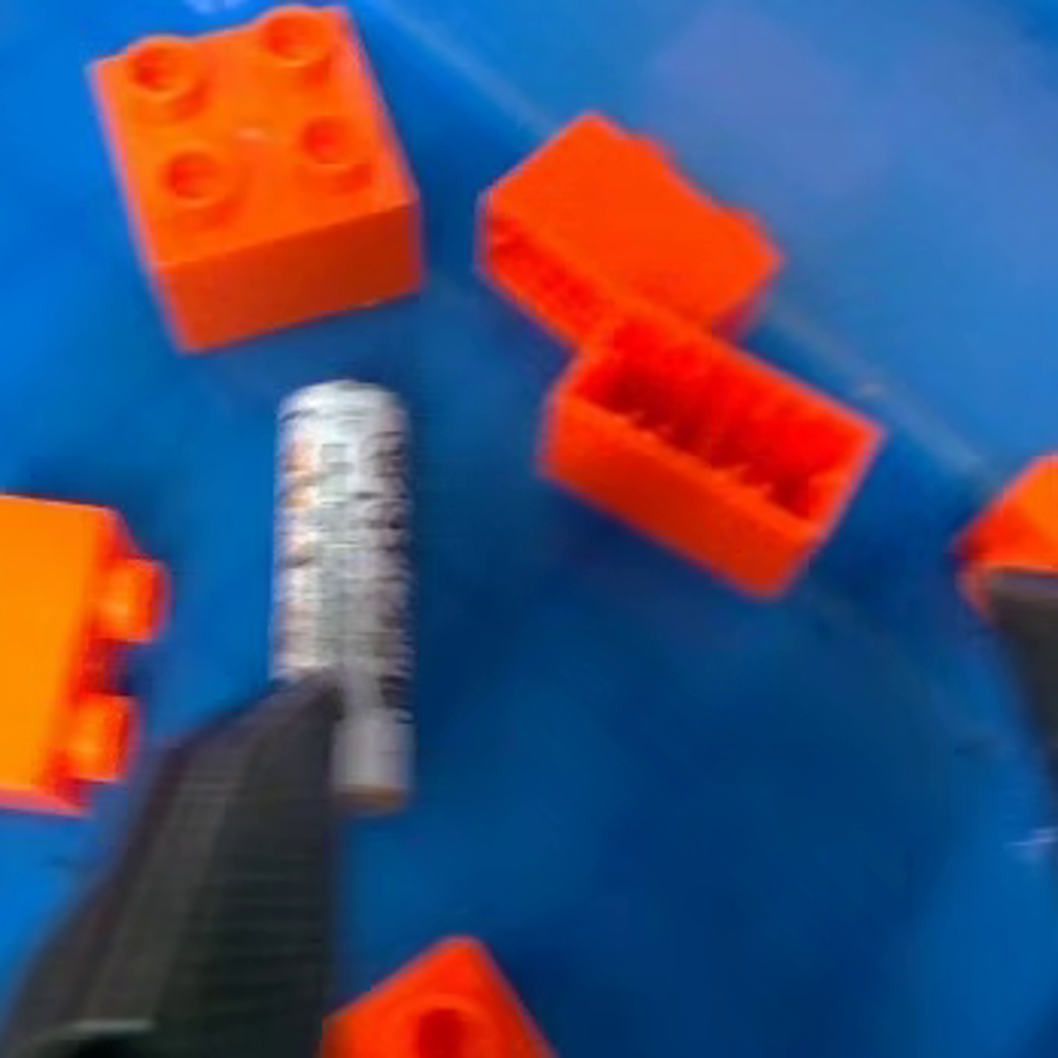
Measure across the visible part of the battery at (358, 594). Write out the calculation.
True size ≈ 1.4 cm
Opposite edges: (275, 594), (408, 594)
Size in the image = 408 − 275 = 133 px
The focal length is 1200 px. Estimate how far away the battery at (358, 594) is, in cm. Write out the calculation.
Distance from the camera = focal length × true size ÷ size in the image = 1200 × 1.4 ÷ 133 = 12.6 cm
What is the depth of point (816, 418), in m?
0.127
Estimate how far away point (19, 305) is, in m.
0.151
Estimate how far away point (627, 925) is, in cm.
12.7
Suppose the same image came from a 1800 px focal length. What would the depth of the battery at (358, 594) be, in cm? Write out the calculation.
Distance from the camera = focal length × true size ÷ size in the image = 1800 × 1.4 ÷ 133 = 18.9 cm
